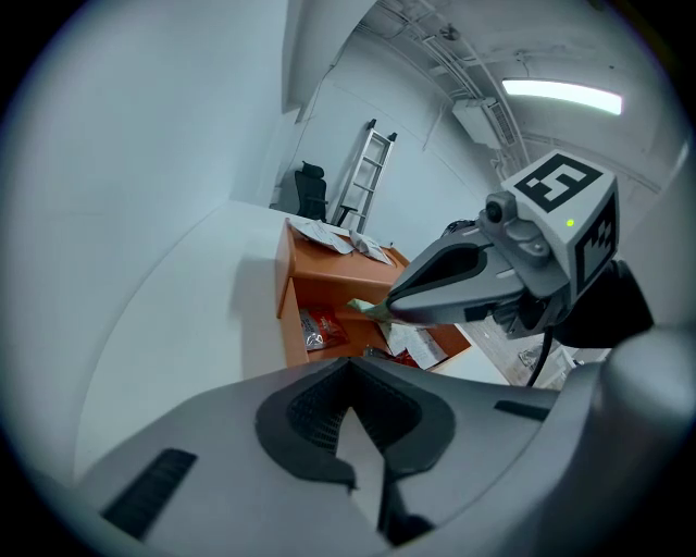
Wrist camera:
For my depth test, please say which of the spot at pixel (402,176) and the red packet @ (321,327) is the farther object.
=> the spot at pixel (402,176)
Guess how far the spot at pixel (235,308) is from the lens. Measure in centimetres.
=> about 17.4 cm
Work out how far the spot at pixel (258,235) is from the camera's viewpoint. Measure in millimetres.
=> about 344 mm
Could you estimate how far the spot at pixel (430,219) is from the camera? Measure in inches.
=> about 120.0 in
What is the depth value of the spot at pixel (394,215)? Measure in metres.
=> about 2.752 m
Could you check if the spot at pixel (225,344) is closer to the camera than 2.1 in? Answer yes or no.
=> no
